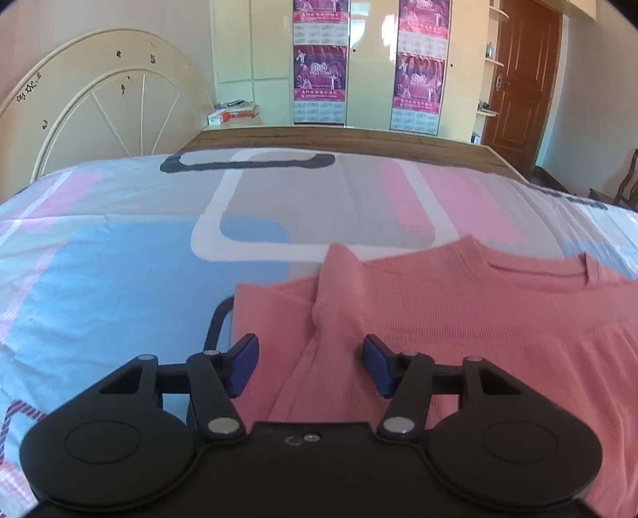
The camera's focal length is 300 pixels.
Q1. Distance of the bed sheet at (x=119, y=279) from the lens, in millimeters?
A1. 213 mm

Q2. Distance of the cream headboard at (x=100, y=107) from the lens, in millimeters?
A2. 741 mm

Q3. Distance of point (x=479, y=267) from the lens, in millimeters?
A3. 220 mm

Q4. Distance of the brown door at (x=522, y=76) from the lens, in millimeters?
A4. 1911 mm

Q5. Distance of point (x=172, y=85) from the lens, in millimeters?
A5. 1230 mm

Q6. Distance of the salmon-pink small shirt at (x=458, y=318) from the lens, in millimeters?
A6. 185 mm

